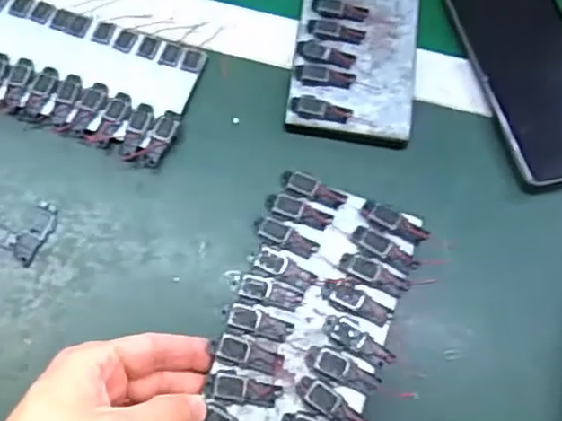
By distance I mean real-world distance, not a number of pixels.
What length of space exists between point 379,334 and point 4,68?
0.297 meters

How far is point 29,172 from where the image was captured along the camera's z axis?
1.331 ft

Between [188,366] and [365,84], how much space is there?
22.0 centimetres

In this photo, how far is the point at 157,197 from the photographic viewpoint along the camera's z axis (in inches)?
15.97

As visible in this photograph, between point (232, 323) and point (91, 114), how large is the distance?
6.82 inches

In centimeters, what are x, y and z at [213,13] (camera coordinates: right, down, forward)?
(-5.0, -14.2, 46.6)

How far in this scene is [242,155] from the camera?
1.379ft

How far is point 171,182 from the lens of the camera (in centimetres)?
41.0

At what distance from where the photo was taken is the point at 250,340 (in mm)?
345

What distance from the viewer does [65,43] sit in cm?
43.5

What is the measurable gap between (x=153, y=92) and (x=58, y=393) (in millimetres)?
216

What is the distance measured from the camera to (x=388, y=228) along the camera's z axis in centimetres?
37.6

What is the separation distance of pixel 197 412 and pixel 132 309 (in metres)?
0.086

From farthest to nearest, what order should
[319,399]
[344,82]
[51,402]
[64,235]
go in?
[344,82] > [64,235] > [319,399] > [51,402]

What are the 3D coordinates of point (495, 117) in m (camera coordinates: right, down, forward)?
(0.140, -0.061, 0.442)

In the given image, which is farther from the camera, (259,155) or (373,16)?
(373,16)

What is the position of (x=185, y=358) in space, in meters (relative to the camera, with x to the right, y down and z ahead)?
(-0.052, 0.079, 0.341)

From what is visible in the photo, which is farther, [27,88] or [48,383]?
[27,88]

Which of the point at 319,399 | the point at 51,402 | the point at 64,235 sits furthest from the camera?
the point at 64,235

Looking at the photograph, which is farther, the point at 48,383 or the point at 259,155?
the point at 259,155

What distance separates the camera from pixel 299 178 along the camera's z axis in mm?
388

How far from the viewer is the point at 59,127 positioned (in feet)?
1.361

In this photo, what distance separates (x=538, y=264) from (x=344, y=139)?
5.58 inches
